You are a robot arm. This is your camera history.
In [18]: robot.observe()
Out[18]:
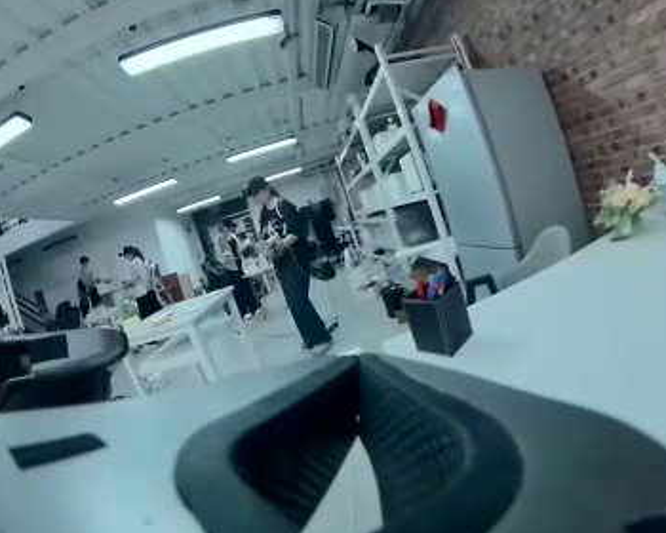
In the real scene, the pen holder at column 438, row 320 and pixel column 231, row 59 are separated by 3.2 m, point to point.
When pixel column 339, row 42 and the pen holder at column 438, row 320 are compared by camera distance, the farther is pixel column 339, row 42.
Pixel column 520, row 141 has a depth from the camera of 1.1 m.
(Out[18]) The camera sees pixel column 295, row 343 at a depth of 2.9 m.
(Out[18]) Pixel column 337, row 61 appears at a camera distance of 2.6 m.
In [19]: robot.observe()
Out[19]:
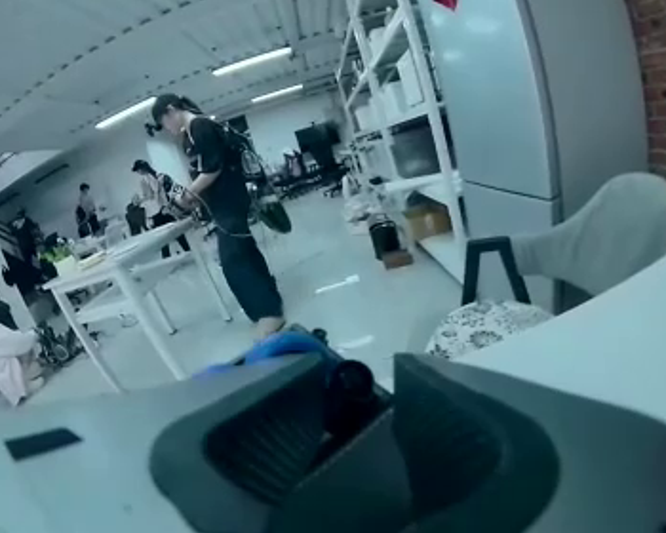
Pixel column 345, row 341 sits 1.6 m from the camera.
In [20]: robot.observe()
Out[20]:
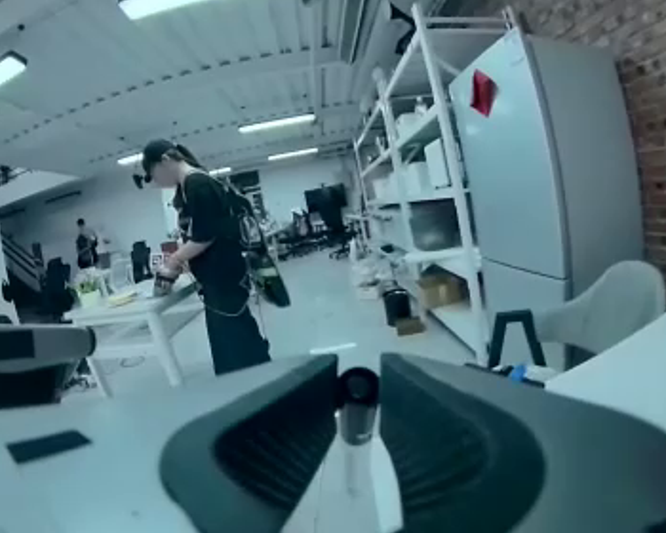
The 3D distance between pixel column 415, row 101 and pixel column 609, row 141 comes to 1.8 m.
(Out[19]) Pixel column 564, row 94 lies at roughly 0.5 m from the camera.
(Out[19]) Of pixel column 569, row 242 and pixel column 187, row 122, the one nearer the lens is pixel column 569, row 242.
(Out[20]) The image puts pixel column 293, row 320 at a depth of 3.0 m.
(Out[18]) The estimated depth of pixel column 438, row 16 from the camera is 1.6 m.
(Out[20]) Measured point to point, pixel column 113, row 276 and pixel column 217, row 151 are 2.6 m apart.
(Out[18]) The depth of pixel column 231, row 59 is 2.4 m.
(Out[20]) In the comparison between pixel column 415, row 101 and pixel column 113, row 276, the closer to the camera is pixel column 415, row 101.
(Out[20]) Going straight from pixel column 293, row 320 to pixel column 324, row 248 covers 2.0 m.
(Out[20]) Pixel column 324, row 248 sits 4.8 m from the camera.
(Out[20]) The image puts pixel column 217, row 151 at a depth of 4.3 m.
